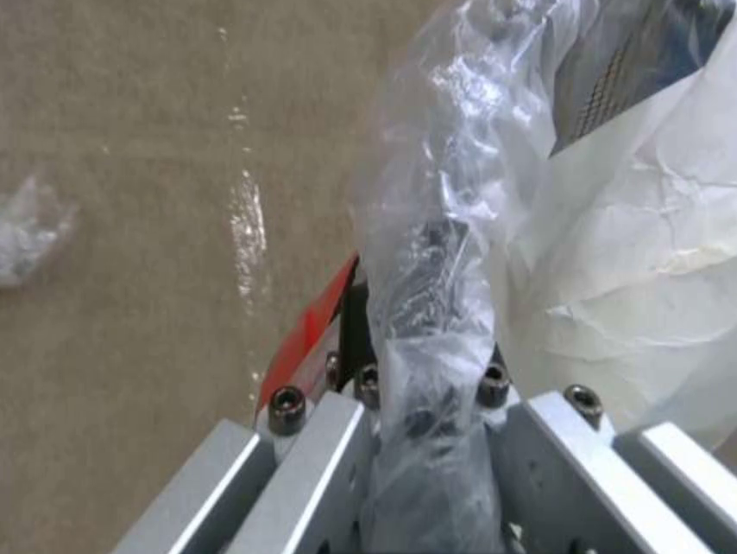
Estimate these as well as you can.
Query: How far into the scene is pixel (3, 124), counting from the camera? Tell me briefly.
Result: It's about 45.1 centimeters away.
Query: Of the two, pixel (329, 49) and pixel (135, 156), which one is farther back? Tell me briefly.
Result: The more distant is pixel (329, 49).
Query: Depth estimate for pixel (78, 159), please. Tell me briefly.
Result: I'd estimate 47.1 centimeters.
